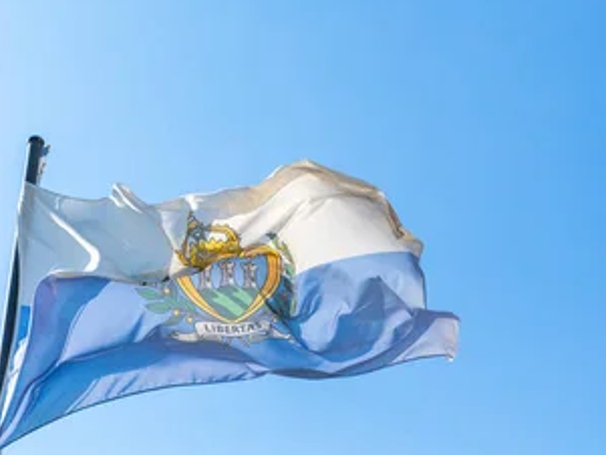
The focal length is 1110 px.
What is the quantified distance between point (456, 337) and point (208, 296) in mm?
2603

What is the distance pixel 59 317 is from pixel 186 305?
140cm

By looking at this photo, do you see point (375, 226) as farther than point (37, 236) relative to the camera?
Yes

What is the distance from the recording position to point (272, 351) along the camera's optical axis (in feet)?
34.9

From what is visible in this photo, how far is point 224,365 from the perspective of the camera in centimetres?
1031

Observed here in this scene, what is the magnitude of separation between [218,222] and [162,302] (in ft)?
4.11

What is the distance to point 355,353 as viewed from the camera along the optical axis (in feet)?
36.0

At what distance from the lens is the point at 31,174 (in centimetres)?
988

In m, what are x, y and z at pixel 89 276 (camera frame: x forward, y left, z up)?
(9.90, 1.92, -0.44)

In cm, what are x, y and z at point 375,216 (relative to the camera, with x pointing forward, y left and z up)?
(1179, -75, 11)

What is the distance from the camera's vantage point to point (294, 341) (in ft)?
35.8

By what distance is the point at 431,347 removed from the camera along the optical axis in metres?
11.3

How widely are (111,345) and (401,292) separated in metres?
3.18

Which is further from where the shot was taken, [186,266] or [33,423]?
[186,266]

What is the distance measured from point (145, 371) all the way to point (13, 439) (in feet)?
5.60

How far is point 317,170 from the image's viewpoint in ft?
38.2

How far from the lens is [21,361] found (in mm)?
9013

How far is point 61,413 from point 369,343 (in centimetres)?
334

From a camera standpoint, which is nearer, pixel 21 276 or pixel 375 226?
pixel 21 276

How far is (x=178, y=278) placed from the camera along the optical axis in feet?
34.9

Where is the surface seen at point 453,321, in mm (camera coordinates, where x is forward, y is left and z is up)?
(11484, -1523, -951)
